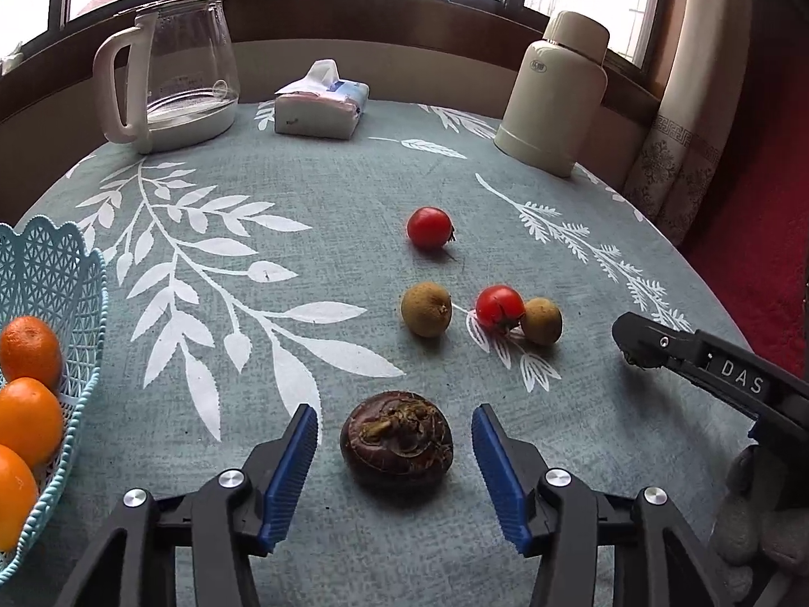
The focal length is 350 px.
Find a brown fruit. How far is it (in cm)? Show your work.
Pixel: (427, 310)
Edge pixels: (426, 281), (426, 339)
Size in the image = 339 - 281 = 58 px
Actual size ~ 2.9 cm
Distance = focal length * actual size / size in the image = 350 * 2.9 / 58 = 17.5 cm
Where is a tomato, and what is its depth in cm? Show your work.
Pixel: (430, 228)
Edge pixels: (407, 236), (451, 221)
Size in the image = sqrt((451 - 407)**2 + (236 - 221)**2) = 46 px
Actual size ~ 3.1 cm
Distance = focal length * actual size / size in the image = 350 * 3.1 / 46 = 23.6 cm
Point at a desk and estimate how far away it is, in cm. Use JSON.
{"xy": [340, 182], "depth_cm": 26.4}
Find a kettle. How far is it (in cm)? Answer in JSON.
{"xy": [171, 76], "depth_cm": 25.4}
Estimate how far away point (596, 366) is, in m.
0.19
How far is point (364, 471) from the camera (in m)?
0.11
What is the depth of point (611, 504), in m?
0.07
